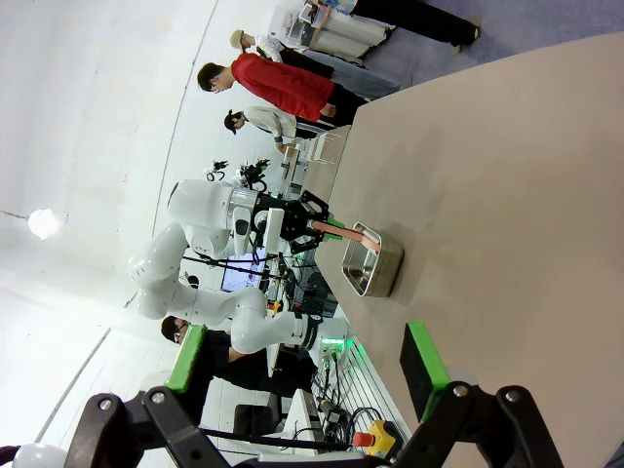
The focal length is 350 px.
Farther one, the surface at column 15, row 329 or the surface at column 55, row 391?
surface at column 15, row 329
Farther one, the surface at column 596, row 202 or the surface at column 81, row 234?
surface at column 81, row 234
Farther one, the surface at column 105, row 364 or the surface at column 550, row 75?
surface at column 105, row 364
